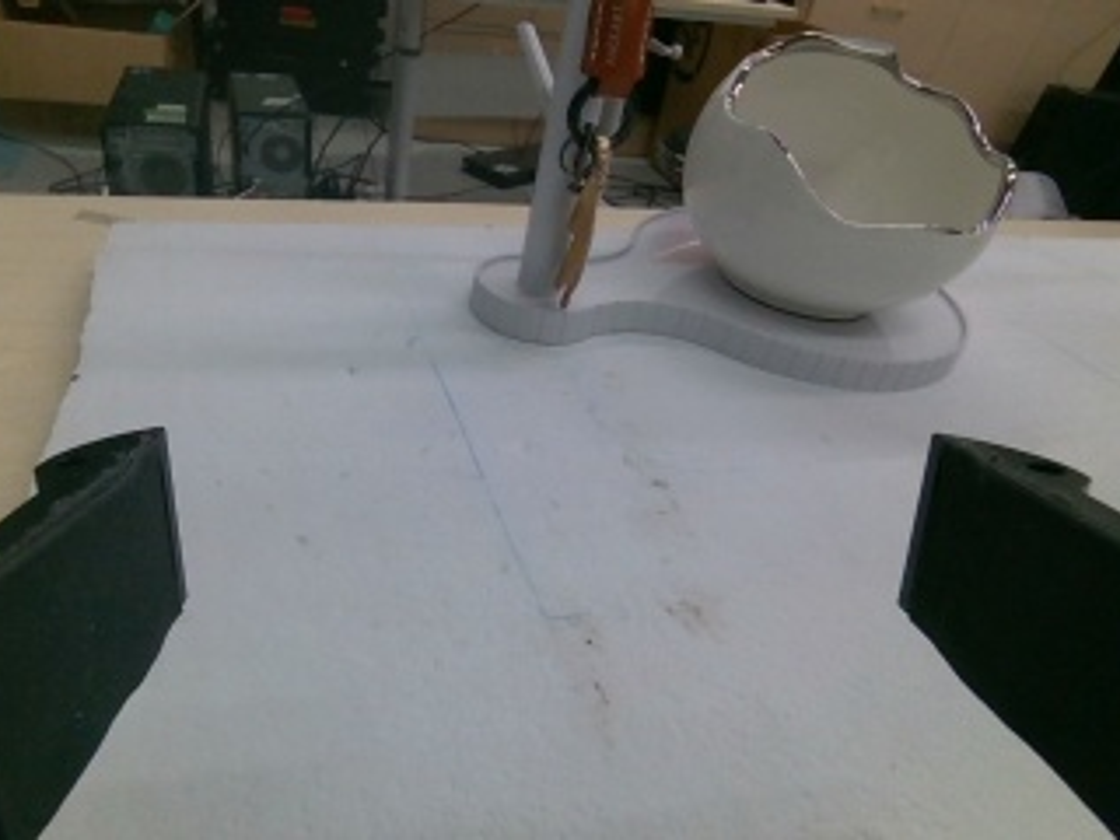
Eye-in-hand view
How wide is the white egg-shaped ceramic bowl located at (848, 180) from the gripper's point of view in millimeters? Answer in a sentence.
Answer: The breadth of the white egg-shaped ceramic bowl located at (848, 180) is about 127mm.
